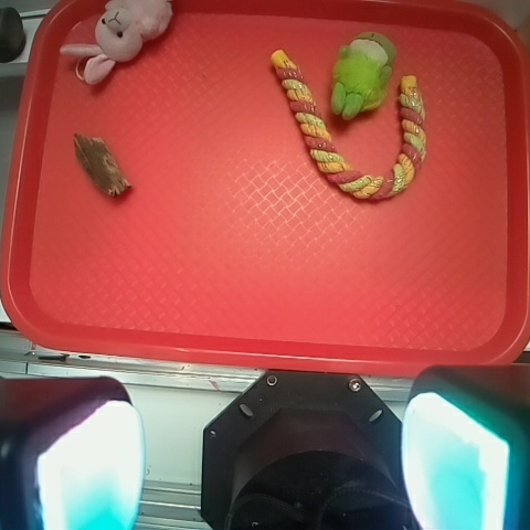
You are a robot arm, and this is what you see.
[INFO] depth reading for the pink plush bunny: 26.8 cm.
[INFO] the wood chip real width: 2.5 cm.
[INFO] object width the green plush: 4.2 cm.
